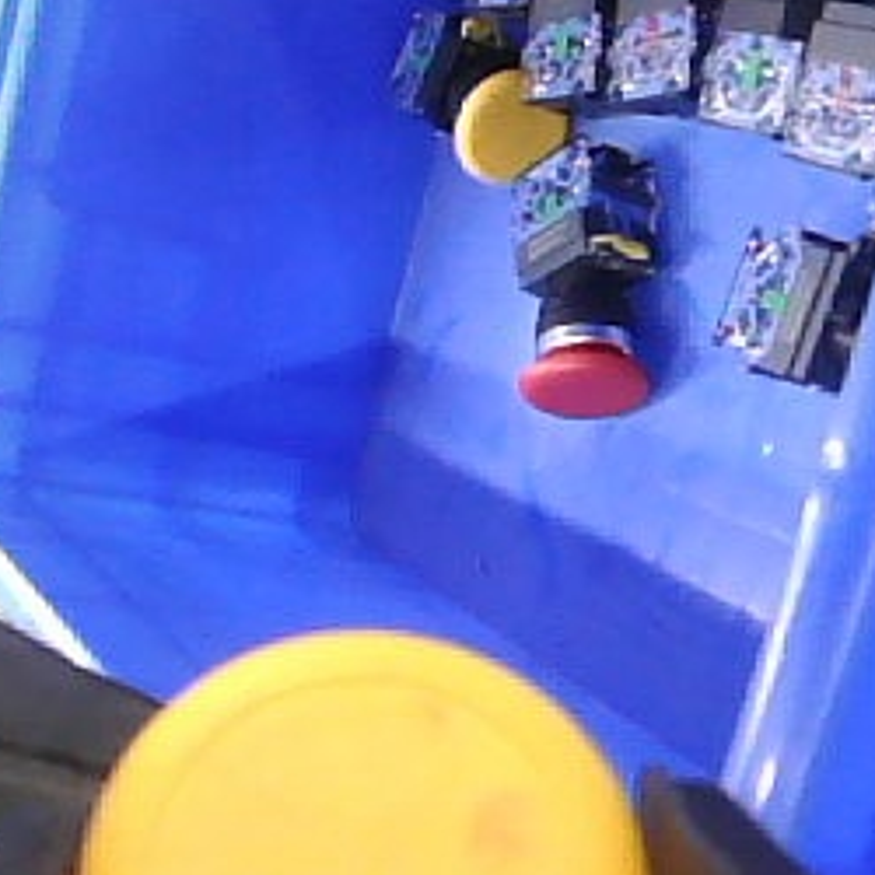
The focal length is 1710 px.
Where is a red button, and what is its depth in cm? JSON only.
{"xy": [586, 379], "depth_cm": 49.8}
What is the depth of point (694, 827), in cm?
9.9
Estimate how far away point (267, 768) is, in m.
0.100
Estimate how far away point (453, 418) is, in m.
0.598
